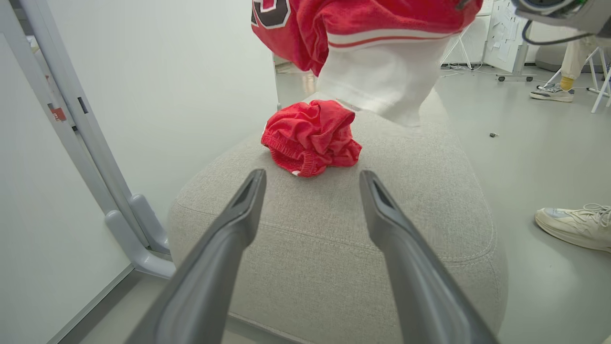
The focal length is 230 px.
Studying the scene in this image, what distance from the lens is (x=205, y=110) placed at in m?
0.83

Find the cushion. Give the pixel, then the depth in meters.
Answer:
(318, 207), 0.336 meters

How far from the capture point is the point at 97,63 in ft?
1.63

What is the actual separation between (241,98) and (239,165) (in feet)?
2.19

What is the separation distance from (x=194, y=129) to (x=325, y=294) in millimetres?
691

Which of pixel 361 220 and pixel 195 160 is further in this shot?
pixel 195 160

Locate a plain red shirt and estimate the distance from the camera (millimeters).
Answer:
[310,143], 367 millimeters

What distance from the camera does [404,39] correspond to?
200 mm

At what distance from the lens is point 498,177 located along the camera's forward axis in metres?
0.97

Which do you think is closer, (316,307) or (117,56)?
(316,307)

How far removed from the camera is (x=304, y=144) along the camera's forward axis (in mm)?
369

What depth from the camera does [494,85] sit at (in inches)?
88.79

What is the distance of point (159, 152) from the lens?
2.190 feet

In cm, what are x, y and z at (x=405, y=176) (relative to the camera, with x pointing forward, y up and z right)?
(36.4, -1.7, 15.5)

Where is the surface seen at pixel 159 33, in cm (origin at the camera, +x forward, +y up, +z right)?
(63.0, 36.6, -40.8)

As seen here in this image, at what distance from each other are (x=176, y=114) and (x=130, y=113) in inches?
5.74

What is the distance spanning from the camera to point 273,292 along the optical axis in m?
0.34

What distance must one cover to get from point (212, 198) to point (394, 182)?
11.51 inches

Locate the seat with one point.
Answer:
[334,248]

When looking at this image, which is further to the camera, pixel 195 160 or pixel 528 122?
pixel 528 122
